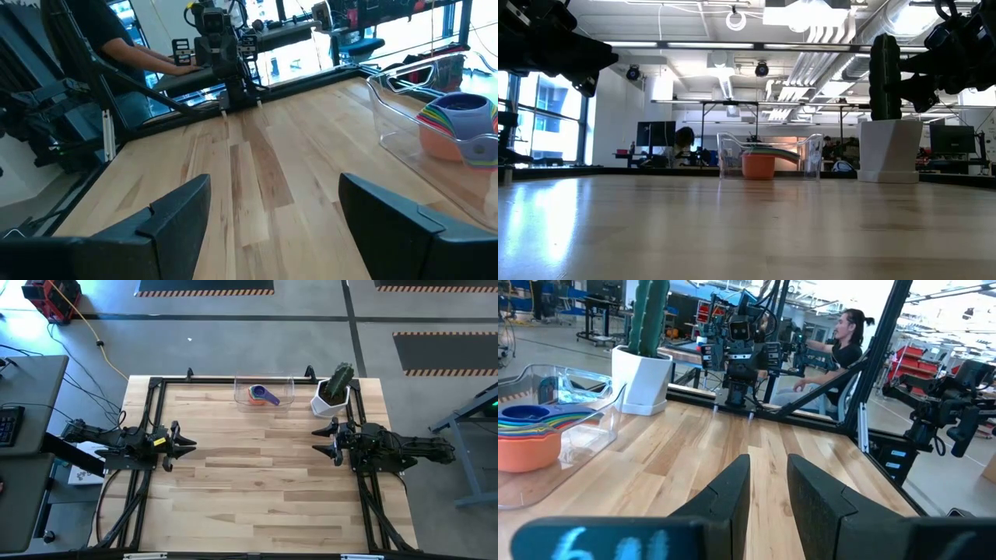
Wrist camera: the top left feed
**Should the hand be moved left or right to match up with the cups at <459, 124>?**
Right.

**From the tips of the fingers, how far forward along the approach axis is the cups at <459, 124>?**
~0.205 meters.

